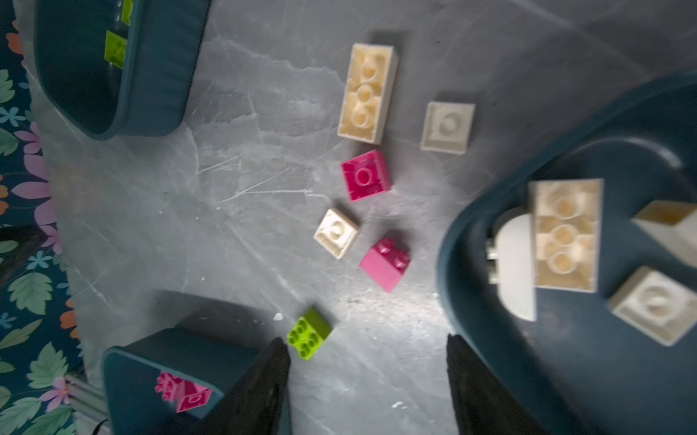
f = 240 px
[request] how far to the pink lego at (x=366, y=175) from gripper tips in each direction
Give it in metres. Format: JSON Positive means right and up and forward.
[reply] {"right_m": 0.005, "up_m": 0.020, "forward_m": 0.130}
[request] how far to the small cream white lego at (x=448, y=116) from gripper tips in each direction
Give it in metres. Format: JSON Positive means right and up and forward.
[reply] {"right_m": 0.064, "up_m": 0.064, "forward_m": 0.124}
[request] how far to the shallow dark teal plastic bin at (x=131, y=102) from gripper tips in each direction
Give it in metres. Format: JSON Positive means right and up and forward.
[reply] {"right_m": -0.218, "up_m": 0.069, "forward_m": 0.191}
[request] Camera view: the cream white studded plastic brick at (x=337, y=231) left or right of the gripper? Format: JSON
[reply] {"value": "left"}
[request] How far forward, along the gripper's axis, is the cream white studded plastic brick at (x=337, y=231) from the tips of the jaws in metres? Format: JSON
[reply] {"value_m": 0.132}
